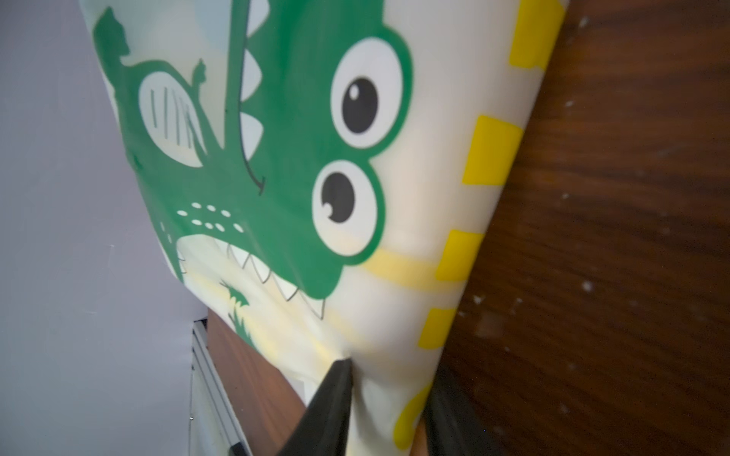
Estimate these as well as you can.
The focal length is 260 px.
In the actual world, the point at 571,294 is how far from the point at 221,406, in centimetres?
approximately 35.9 cm

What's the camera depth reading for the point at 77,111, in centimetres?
approximately 27.1 cm

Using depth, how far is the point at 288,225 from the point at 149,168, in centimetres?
approximately 13.0 cm

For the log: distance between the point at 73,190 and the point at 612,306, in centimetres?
approximately 45.3 cm

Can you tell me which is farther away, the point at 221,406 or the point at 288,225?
the point at 221,406

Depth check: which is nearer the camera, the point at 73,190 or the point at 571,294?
the point at 571,294

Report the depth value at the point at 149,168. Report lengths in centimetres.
approximately 15.7 cm

